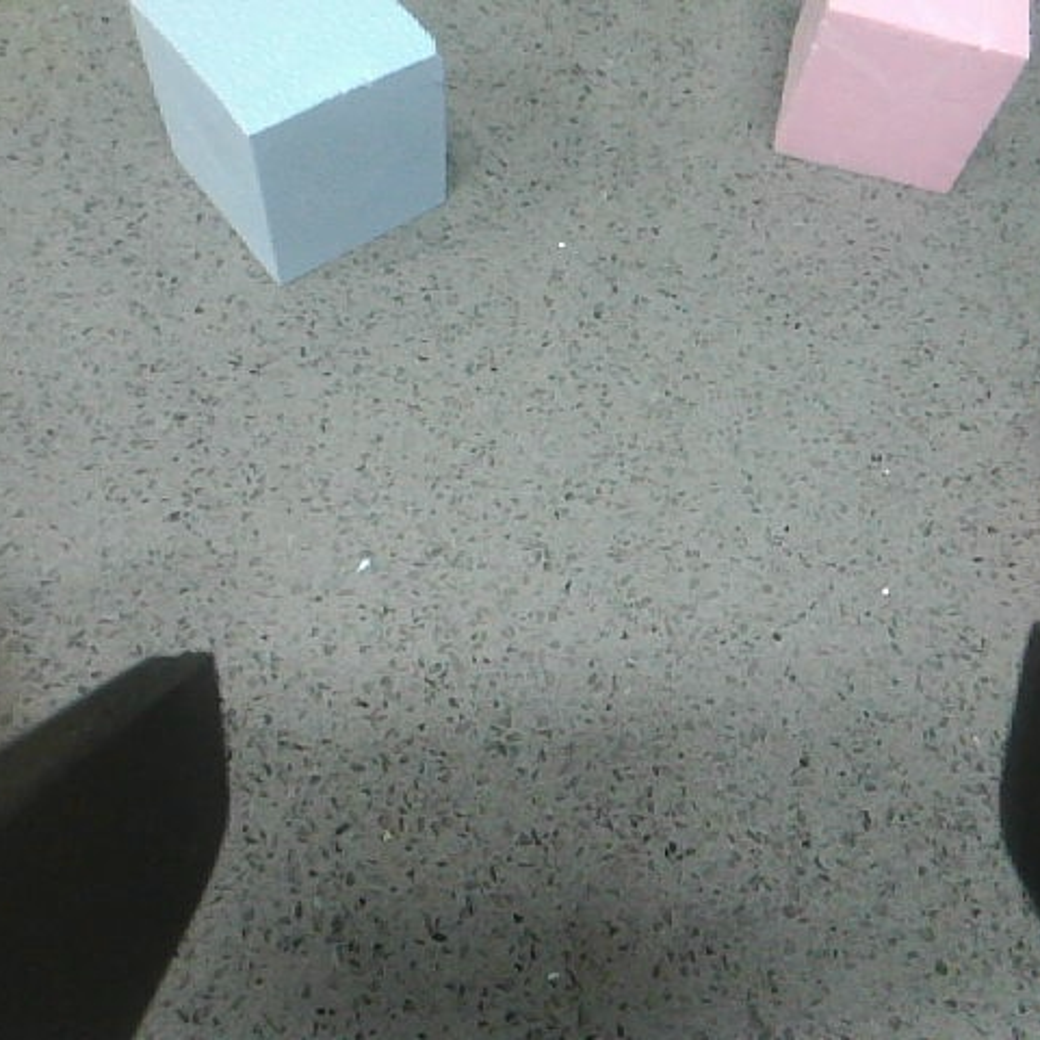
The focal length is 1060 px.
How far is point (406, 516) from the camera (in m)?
0.286
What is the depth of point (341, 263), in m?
0.322
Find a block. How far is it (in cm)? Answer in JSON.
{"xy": [302, 109], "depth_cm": 26.9}
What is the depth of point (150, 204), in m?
0.322
